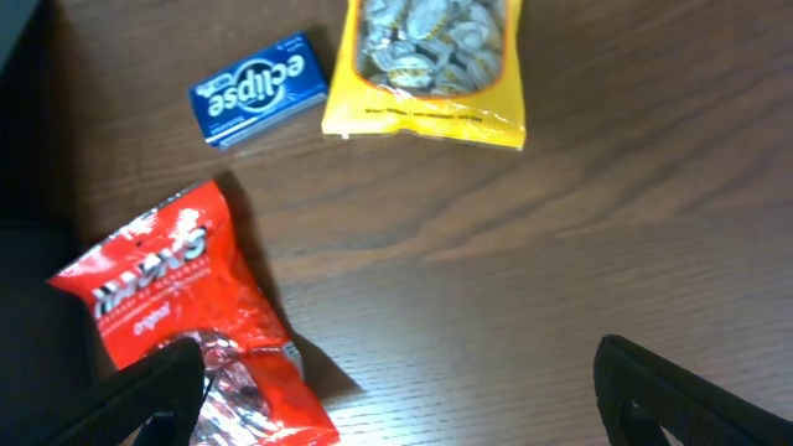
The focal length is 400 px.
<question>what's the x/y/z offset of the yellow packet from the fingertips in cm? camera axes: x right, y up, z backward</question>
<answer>[1.9, 11.9, -11.8]</answer>
